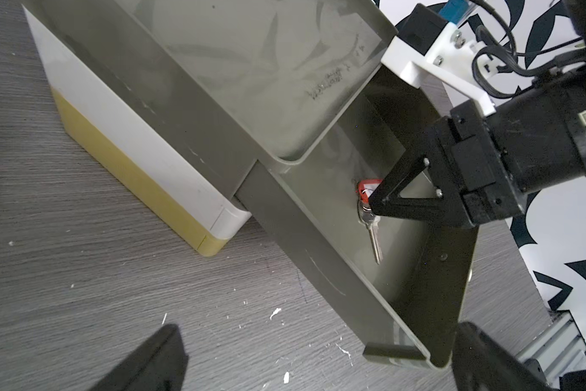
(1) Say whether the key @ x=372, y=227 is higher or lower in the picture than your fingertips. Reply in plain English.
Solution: The key @ x=372, y=227 is higher in the picture.
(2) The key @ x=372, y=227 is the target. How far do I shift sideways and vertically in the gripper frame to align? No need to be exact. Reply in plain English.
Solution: Aligning the claw with the key @ x=372, y=227 in the tool frame takes 51 mm to the right and 59 mm down.
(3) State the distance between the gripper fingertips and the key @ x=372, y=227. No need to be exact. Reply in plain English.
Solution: The key @ x=372, y=227 is located 162 mm from the end effector's fingertips.
